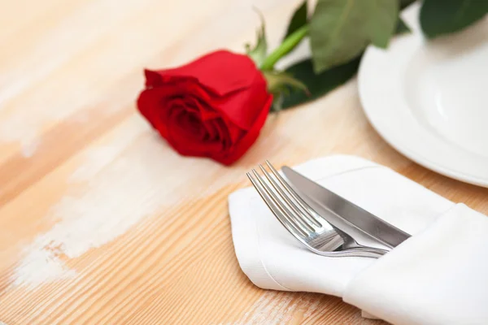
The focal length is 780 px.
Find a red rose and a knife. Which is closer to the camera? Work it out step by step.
Red rose: pixel (207, 106), depth ≈ 46.6 cm
Knife: pixel (343, 210), depth ≈ 41.7 cm
Depths: 41.7 < 46.6
Answer: knife
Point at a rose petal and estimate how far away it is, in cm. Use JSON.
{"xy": [246, 139], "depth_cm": 47.3}
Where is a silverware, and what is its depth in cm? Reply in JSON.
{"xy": [308, 219], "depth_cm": 40.5}
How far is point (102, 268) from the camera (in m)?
0.43
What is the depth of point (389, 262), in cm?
37.4
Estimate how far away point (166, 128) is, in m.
0.49
